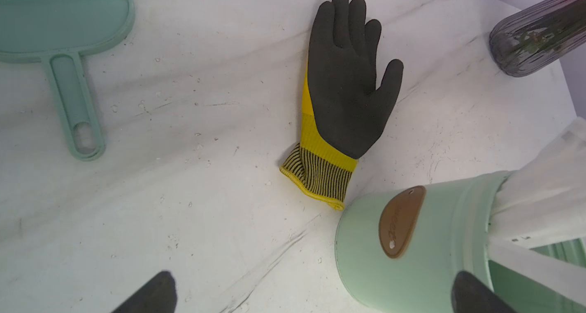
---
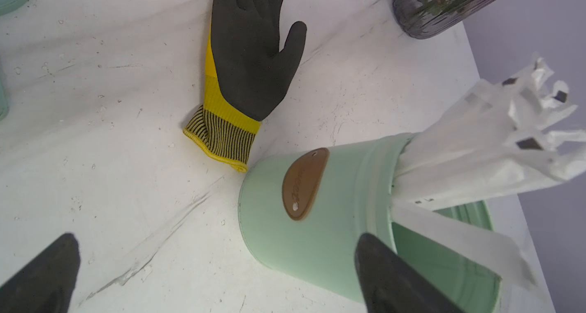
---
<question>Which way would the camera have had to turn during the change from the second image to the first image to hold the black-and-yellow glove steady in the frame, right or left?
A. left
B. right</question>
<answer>B</answer>
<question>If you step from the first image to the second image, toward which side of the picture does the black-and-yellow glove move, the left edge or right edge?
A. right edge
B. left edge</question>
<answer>B</answer>
